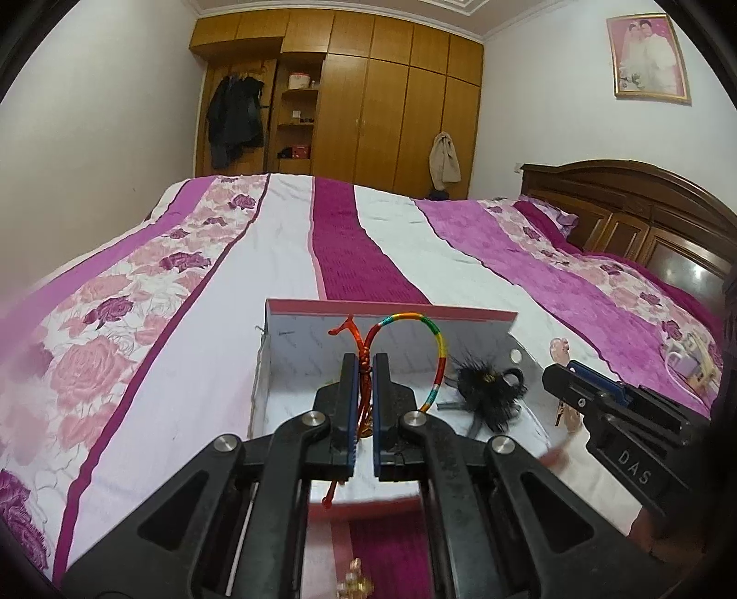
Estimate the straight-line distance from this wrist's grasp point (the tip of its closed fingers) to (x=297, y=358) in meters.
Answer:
0.16

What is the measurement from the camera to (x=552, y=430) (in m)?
0.22

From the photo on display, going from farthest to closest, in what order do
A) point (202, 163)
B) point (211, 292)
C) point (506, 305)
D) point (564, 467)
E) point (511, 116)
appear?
point (202, 163) > point (511, 116) > point (506, 305) > point (211, 292) > point (564, 467)

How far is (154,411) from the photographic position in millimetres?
186

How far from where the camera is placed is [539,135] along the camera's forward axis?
1590mm

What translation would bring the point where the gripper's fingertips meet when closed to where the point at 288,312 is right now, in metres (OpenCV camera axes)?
(-0.067, -0.018, 0.115)

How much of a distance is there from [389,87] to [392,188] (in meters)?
1.02

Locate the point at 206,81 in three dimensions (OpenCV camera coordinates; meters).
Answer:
(-1.774, -2.387, 2.132)

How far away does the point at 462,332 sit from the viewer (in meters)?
0.29

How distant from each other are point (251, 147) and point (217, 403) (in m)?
3.02

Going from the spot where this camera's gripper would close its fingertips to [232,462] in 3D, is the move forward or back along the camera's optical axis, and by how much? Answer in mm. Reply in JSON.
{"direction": "back", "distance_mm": 74}

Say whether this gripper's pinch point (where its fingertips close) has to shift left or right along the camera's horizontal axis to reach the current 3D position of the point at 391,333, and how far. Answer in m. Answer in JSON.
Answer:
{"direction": "right", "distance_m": 0.028}

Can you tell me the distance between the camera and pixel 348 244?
29.09 inches

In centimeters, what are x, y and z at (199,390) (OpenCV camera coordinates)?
(-15.7, 9.3, 22.6)

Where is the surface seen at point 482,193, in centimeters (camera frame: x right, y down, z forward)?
(113.1, -95.4, 242.2)

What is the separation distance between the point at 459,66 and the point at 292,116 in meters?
1.83

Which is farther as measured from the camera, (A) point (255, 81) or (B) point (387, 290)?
(A) point (255, 81)

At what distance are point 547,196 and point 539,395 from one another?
173.1 cm

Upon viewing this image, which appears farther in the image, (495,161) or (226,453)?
(495,161)

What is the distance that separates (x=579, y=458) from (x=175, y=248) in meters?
0.80

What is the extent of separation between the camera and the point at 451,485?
0.167ft

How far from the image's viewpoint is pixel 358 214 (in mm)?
1076

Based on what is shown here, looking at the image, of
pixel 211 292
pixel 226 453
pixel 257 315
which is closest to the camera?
pixel 226 453

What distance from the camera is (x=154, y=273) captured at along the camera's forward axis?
415 millimetres

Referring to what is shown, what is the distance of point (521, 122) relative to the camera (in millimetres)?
1753

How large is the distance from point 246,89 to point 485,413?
3.25m

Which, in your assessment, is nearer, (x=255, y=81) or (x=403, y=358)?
(x=403, y=358)
